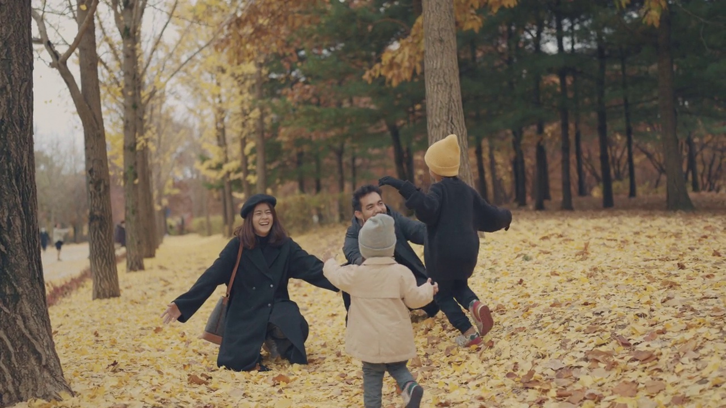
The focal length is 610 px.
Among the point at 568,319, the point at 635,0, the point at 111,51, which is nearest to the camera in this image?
the point at 568,319

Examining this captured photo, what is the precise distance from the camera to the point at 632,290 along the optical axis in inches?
226

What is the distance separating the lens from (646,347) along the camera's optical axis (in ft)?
14.3

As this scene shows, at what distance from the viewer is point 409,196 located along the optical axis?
523 cm

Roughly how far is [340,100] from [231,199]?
9.29 m

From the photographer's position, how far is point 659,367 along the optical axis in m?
4.02

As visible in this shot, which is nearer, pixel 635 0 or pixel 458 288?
pixel 458 288

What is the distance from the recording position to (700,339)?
4.19m

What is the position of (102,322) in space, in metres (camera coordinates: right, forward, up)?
(-3.67, 8.55, -1.67)

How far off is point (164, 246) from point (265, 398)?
2810 cm

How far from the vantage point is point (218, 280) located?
5.80 m

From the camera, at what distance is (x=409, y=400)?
159 inches

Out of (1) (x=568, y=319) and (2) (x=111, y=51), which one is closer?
(1) (x=568, y=319)

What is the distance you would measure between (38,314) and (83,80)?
7.13 meters

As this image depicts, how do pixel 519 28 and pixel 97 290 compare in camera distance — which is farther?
pixel 519 28

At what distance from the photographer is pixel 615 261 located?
24.0 feet

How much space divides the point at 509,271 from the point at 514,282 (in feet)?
2.08

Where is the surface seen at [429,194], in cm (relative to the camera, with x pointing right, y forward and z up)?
(60, 546, 8)

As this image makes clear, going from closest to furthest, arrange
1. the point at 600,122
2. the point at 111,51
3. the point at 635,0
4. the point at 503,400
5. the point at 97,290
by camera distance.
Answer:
the point at 503,400
the point at 97,290
the point at 111,51
the point at 635,0
the point at 600,122

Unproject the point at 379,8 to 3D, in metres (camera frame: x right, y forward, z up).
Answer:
(0.49, 18.39, 5.92)

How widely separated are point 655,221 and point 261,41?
878cm

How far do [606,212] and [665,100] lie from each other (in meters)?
4.27

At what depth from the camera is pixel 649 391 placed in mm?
3775
